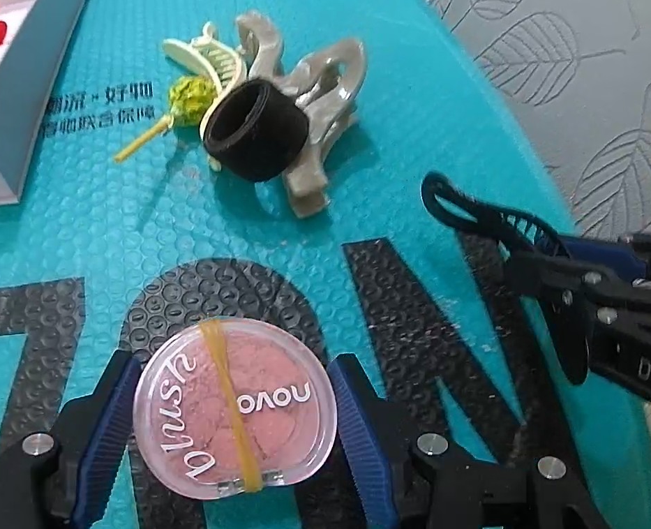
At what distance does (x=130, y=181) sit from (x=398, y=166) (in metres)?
0.136

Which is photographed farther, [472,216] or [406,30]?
[406,30]

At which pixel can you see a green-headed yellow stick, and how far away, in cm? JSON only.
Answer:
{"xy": [188, 98], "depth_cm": 18.8}

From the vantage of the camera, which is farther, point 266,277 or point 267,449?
point 266,277

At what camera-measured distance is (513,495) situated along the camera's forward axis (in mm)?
72

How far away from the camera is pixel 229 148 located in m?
0.159

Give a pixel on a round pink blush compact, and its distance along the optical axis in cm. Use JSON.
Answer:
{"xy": [285, 430], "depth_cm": 10.8}

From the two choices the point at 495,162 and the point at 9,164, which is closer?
the point at 9,164

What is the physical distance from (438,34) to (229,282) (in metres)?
0.250

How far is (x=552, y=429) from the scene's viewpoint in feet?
0.553

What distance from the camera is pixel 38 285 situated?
15.2 centimetres

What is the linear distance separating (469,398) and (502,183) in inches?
4.88

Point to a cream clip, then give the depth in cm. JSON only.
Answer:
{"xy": [205, 56], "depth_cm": 21.1}

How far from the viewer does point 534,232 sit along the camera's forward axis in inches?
7.23

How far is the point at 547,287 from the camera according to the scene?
0.498ft

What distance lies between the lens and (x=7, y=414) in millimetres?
125

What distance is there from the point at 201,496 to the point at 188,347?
0.040 meters

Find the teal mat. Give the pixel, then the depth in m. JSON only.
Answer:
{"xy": [65, 224], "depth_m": 0.167}

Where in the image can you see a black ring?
(257, 133)

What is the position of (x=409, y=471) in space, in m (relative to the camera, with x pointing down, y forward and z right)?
(0.041, 0.078, 0.019)

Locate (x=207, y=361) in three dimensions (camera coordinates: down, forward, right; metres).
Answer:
(0.026, 0.109, -0.031)

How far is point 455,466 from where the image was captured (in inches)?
3.01
